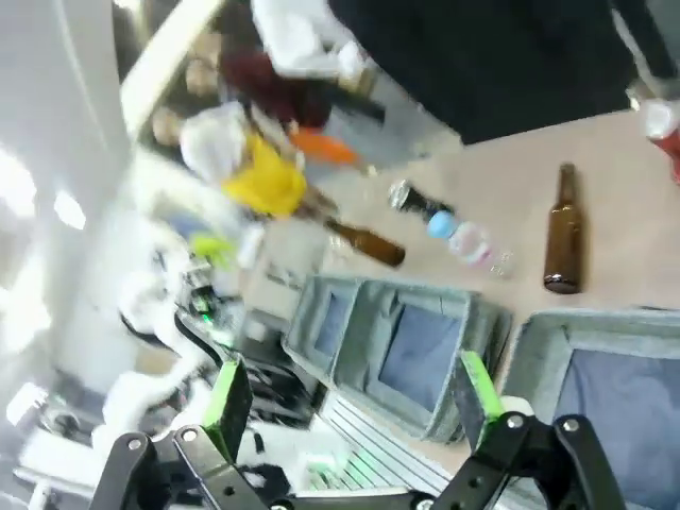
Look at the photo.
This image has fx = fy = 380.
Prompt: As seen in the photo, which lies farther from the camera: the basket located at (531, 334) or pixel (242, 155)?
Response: pixel (242, 155)

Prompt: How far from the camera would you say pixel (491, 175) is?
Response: 68.6 centimetres

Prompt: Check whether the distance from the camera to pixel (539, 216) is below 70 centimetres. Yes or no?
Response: yes

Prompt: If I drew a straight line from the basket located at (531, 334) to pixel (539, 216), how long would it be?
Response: 22.1 centimetres

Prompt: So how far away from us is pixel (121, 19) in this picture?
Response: 270.7 centimetres

